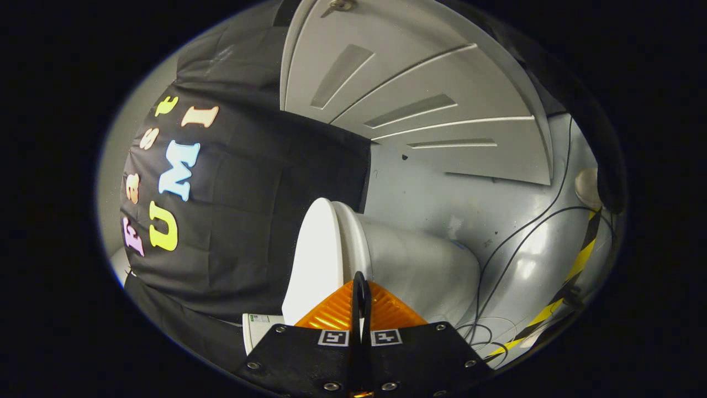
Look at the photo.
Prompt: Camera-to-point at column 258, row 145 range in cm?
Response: 87.1 centimeters

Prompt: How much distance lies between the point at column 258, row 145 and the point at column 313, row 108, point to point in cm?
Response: 79.2 centimeters

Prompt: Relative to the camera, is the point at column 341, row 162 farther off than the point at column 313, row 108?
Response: yes

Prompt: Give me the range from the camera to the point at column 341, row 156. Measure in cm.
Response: 114.1 centimeters

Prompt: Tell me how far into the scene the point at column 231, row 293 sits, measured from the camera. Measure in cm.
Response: 78.5 centimeters

